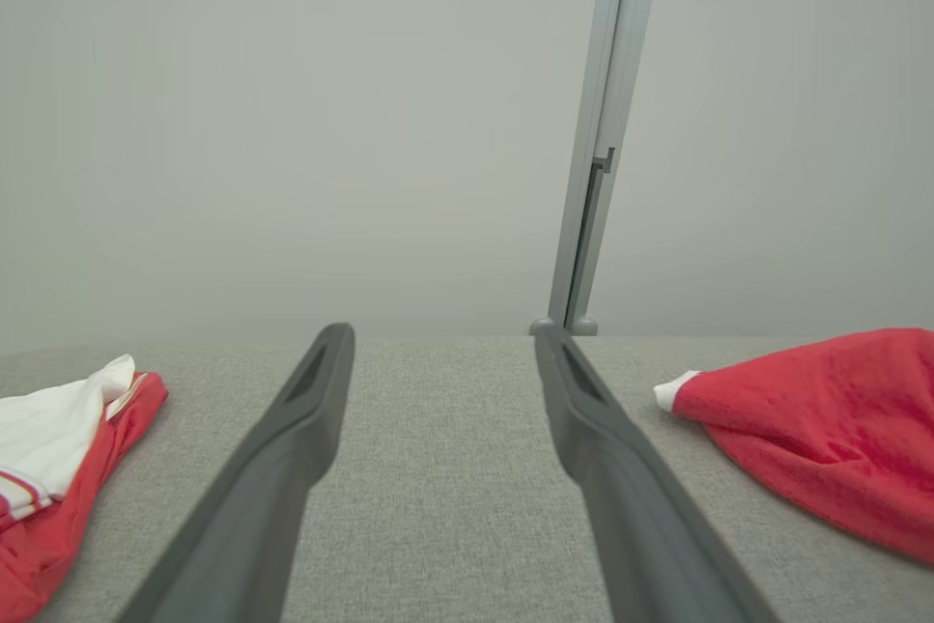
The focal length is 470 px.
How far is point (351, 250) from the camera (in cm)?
66.6
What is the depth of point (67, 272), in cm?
64.5
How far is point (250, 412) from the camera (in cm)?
31.4
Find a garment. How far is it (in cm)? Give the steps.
Pixel: (903, 427)
Endpoints: (866, 333), (866, 537)
Apparent size = 537 − 333 = 204 px
Physical size ≈ 11.2 cm
Distance = focal length × physical size ÷ apparent size = 470 × 11.2 ÷ 204 = 25.8 cm
